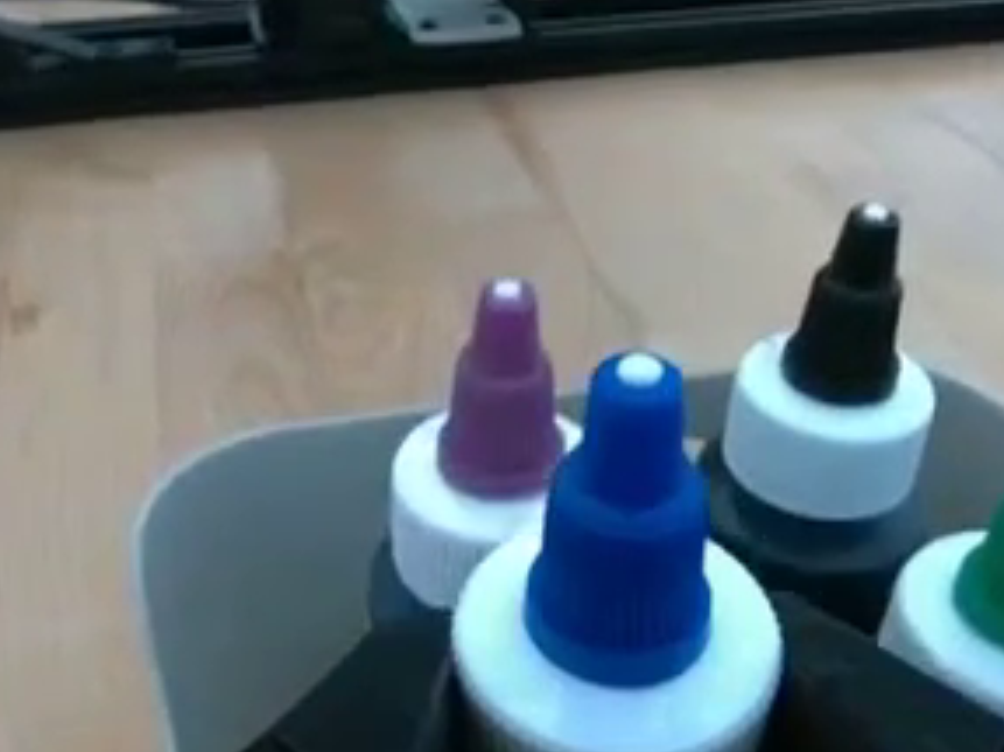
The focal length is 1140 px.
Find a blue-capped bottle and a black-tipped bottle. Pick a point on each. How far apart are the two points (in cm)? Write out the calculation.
Blue-capped bottle: pixel (613, 631), depth ≈ 8.3 cm
Black-tipped bottle: pixel (809, 459), depth ≈ 14.9 cm
Gap in the image plane ≈ 3.5 cm
Depth gap = 14.9 - 8.3 = 6.6 cm
Total distance = √(gap in the image plane² + depth gap²) = √(3.5² + 6.6²) = 7.5 cm
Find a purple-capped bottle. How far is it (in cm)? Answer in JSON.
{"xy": [474, 459], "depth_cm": 13.3}
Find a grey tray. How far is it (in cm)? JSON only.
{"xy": [264, 519], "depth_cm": 17.3}
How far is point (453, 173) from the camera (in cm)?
43.8
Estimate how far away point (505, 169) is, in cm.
43.8
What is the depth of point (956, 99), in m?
0.497
